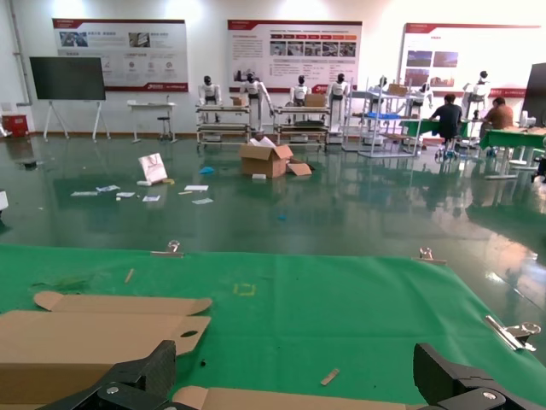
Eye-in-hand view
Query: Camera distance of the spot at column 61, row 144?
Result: 6132 mm
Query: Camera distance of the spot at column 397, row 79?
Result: 6581 mm
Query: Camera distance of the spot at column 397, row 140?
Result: 6735 mm
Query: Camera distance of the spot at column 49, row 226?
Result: 2839 mm
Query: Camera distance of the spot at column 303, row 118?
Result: 6968 mm
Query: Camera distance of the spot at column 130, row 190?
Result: 3832 mm
